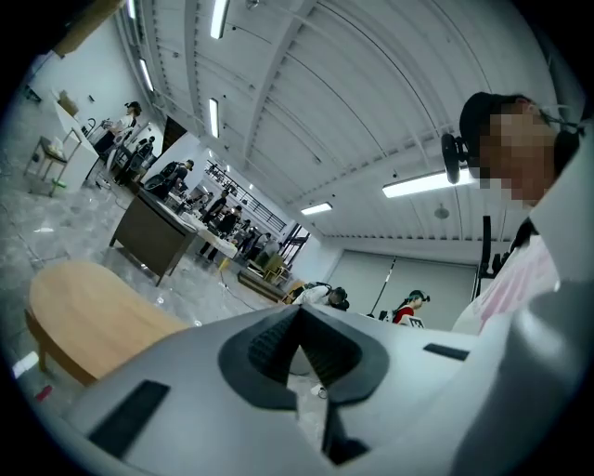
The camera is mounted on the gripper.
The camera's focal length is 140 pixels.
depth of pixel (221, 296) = 1913 mm
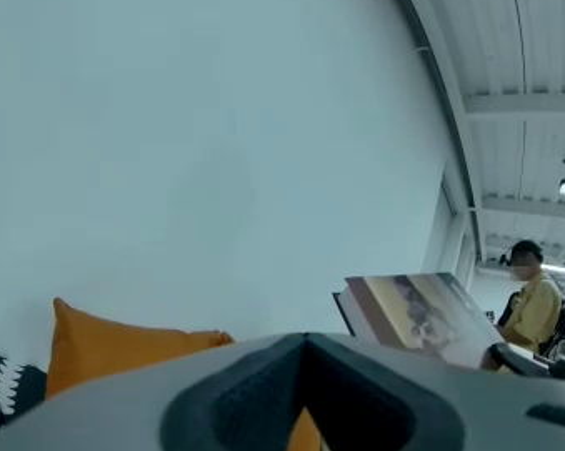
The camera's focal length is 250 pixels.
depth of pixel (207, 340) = 532 mm
